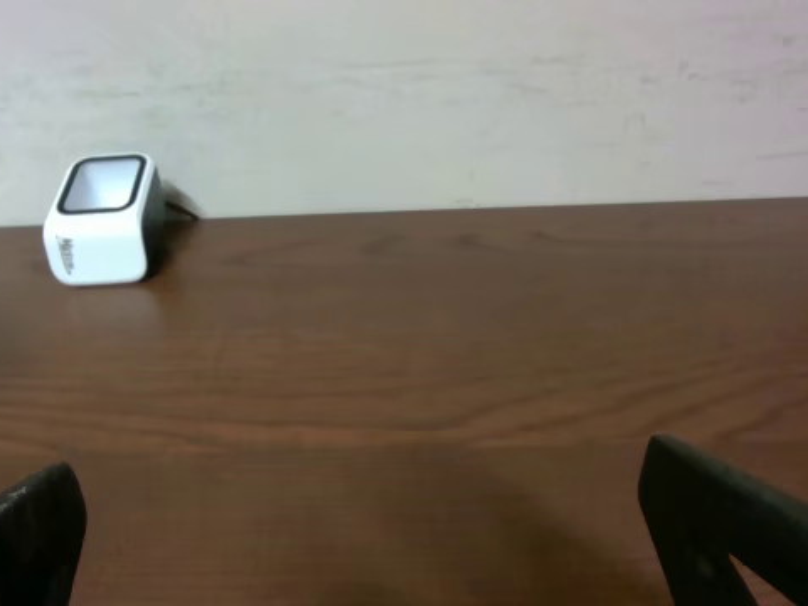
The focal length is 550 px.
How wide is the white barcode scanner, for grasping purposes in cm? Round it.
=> approx. 10 centimeters
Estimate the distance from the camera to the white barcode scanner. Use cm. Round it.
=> approx. 48 centimeters
